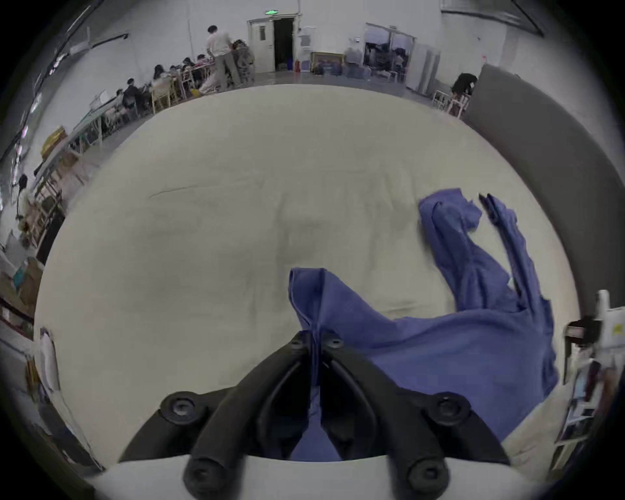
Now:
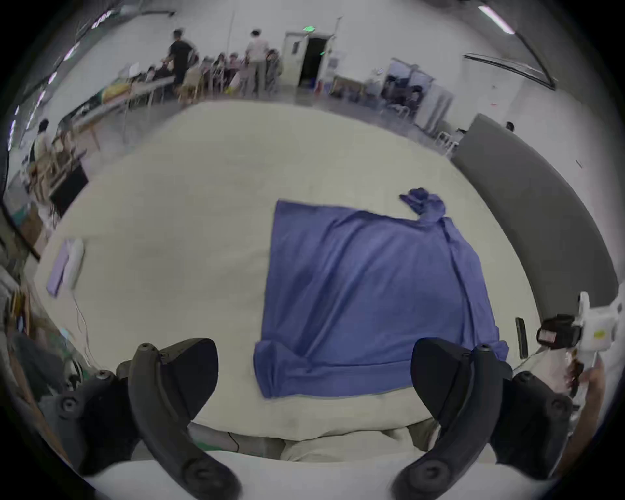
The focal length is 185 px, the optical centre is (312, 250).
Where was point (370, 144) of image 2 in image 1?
[367, 111]
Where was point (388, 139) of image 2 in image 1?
[388, 103]
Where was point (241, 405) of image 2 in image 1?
out of view
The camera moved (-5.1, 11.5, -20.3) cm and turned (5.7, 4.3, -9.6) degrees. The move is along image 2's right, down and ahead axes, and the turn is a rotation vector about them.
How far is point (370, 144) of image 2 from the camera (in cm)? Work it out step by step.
In image 1: (367, 111)
Lens distortion: too large to triangulate
Depth by eye ~ 77.9 cm
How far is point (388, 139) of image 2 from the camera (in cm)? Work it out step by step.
In image 1: (388, 103)
Lens distortion: too large to triangulate
Depth by eye ~ 92.2 cm
